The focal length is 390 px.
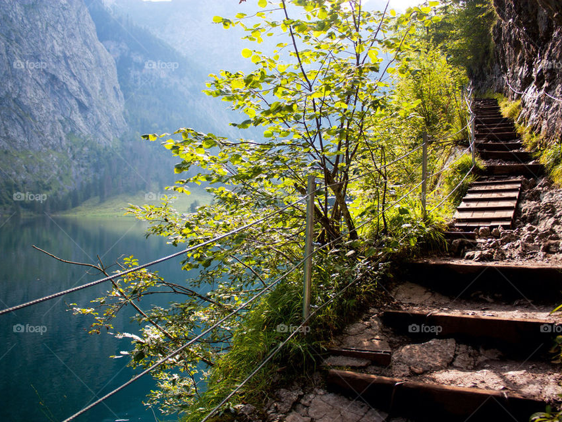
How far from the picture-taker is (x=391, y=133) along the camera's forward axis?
414cm

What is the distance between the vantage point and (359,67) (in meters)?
3.10

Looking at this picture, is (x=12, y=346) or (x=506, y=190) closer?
(x=506, y=190)

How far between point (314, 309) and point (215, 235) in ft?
4.43

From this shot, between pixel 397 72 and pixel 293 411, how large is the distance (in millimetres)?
2927

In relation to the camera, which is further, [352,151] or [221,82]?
[352,151]

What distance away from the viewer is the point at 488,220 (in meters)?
4.76

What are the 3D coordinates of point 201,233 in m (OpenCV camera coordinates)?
(-0.77, 0.21, 3.77)

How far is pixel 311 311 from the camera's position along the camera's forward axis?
2826 millimetres

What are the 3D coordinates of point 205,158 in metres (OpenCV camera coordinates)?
(-0.59, -0.41, 3.05)

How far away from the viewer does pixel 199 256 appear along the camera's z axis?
341cm

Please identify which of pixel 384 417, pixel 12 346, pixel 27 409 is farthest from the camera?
pixel 12 346

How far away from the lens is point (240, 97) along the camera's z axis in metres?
3.11

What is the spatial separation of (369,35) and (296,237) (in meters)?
1.89

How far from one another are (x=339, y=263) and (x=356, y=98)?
141 centimetres

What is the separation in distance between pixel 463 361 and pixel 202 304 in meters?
3.45

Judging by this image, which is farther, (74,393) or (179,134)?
(74,393)

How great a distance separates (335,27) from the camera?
10.00ft

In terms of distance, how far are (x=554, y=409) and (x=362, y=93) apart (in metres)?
2.48

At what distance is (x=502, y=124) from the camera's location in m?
8.90

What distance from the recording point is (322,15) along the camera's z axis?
287 centimetres

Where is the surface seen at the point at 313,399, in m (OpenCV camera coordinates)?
(0.20, 1.17, 2.41)

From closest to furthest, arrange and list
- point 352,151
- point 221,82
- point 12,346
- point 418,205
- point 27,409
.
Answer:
point 221,82 → point 352,151 → point 418,205 → point 27,409 → point 12,346
